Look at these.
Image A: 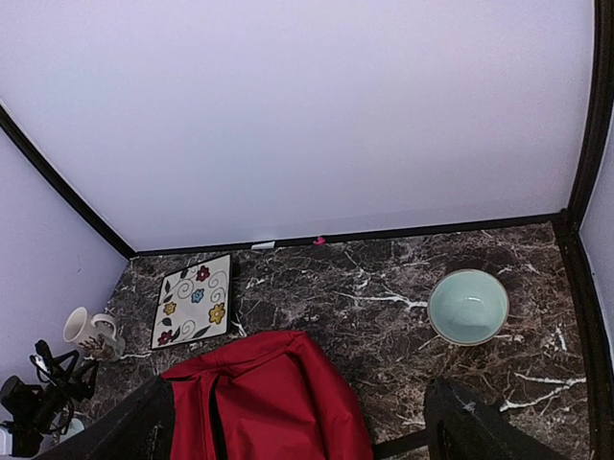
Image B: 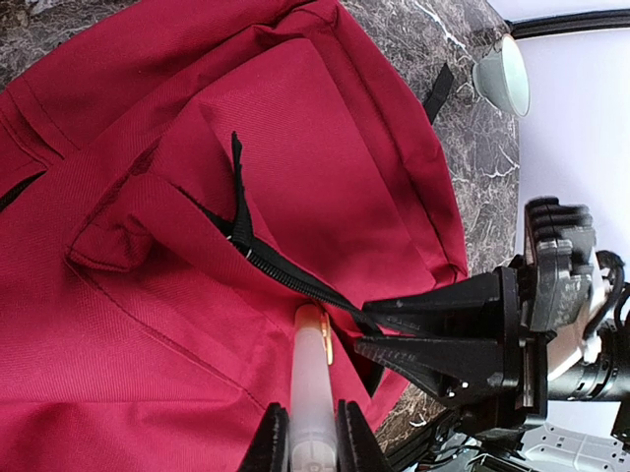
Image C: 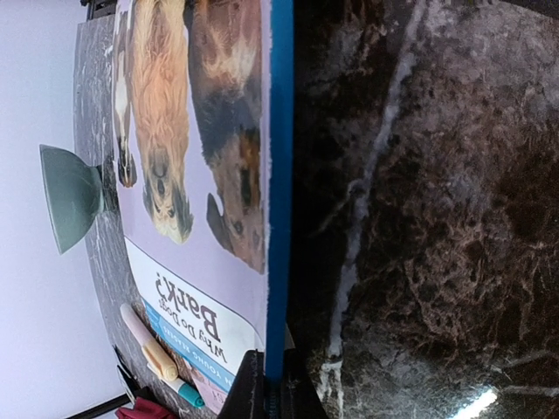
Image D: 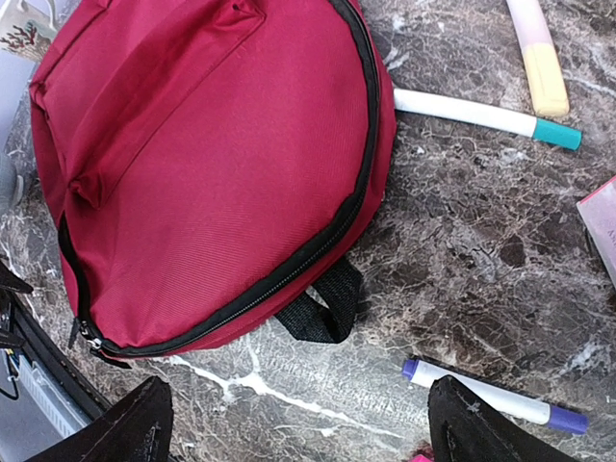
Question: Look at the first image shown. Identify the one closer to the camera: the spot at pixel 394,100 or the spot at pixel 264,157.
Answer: Should be the spot at pixel 394,100.

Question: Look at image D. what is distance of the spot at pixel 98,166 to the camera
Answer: 25.7 centimeters, roughly.

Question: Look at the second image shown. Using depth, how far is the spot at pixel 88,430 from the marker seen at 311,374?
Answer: Close to 13.7 centimeters.

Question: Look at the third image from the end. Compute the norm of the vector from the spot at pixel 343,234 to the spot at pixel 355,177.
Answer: About 4.0 centimeters apart.

